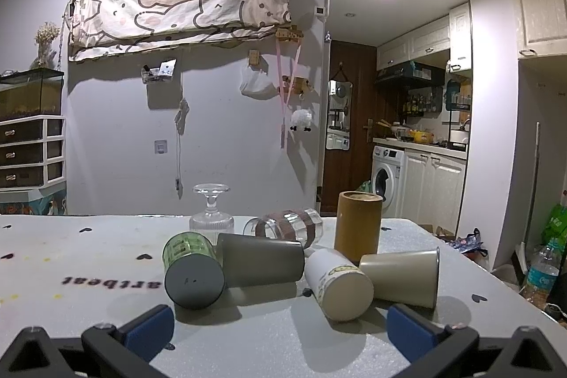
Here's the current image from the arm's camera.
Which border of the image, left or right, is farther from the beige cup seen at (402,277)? Left
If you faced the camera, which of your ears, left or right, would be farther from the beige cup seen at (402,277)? Right
